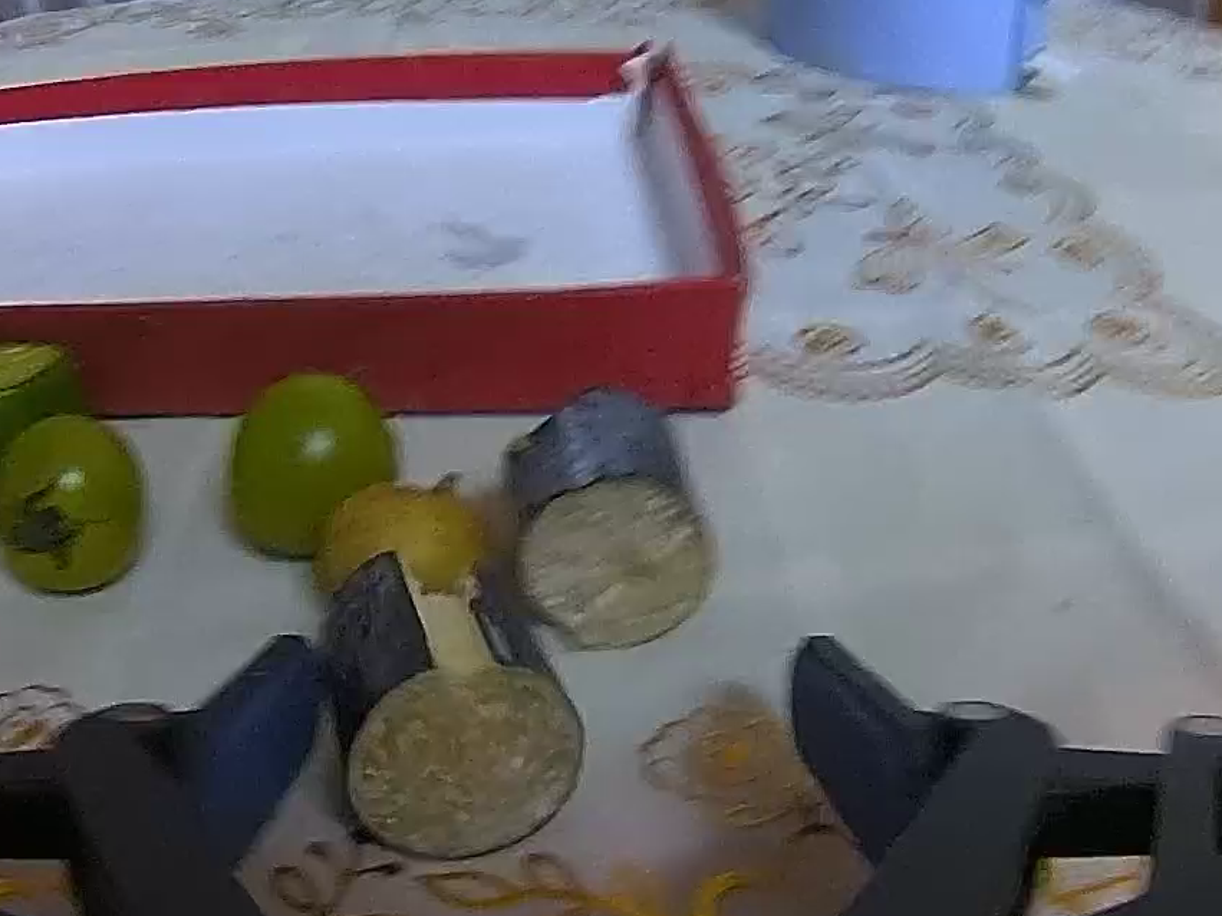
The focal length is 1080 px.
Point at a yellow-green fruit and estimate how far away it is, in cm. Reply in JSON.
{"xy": [432, 530], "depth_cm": 18.5}
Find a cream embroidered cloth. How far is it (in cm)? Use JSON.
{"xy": [1158, 386], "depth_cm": 27.1}
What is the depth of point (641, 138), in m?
0.398
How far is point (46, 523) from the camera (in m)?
0.185
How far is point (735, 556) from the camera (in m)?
0.215
